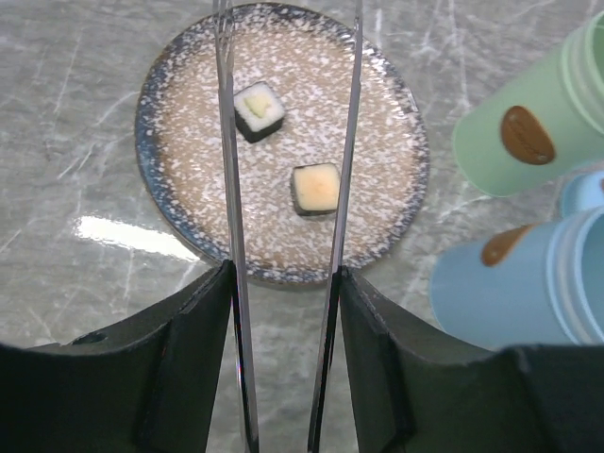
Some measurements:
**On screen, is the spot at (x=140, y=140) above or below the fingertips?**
above

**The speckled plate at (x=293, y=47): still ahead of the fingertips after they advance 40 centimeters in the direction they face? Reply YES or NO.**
NO

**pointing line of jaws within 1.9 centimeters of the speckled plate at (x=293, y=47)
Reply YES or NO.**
NO

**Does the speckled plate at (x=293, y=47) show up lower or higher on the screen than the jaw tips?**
higher

